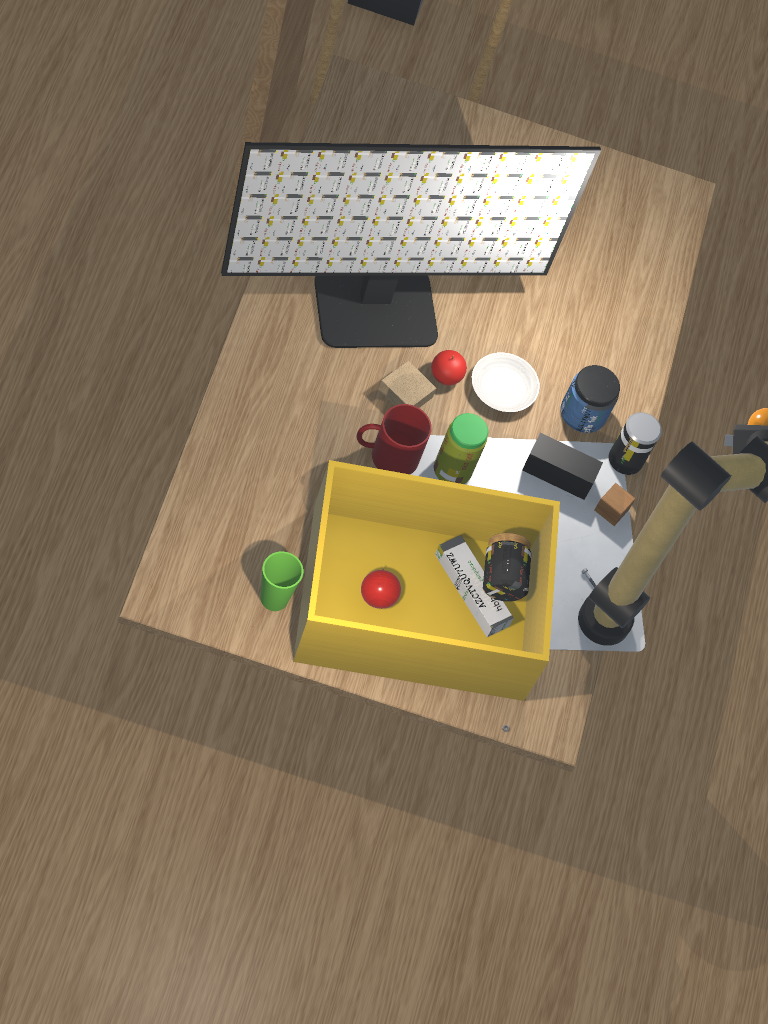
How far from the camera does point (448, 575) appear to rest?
348.7cm

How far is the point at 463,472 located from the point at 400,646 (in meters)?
0.406

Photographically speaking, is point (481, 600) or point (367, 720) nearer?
point (481, 600)

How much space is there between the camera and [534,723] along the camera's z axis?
339.1 cm

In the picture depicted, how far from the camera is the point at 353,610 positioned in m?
3.426

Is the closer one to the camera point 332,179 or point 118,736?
point 332,179

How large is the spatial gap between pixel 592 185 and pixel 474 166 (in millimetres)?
654

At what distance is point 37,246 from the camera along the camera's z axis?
4506 mm

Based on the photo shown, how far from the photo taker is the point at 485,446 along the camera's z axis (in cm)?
363.0

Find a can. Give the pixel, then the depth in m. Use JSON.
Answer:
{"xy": [635, 443], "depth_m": 3.556}

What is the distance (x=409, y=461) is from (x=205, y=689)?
2.714ft

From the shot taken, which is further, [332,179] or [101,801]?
[101,801]

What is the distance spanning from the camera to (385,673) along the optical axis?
336.7 centimetres

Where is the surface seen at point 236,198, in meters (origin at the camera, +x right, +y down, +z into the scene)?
(-0.248, -0.527, 3.361)

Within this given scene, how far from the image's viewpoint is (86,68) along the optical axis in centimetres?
476.4

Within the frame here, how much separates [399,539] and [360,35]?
190.9 cm

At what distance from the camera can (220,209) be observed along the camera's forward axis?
4.642 meters

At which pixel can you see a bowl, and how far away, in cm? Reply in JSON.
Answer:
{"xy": [505, 382], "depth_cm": 369.8}

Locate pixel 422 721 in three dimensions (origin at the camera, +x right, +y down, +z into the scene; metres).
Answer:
(0.065, 0.354, 3.380)
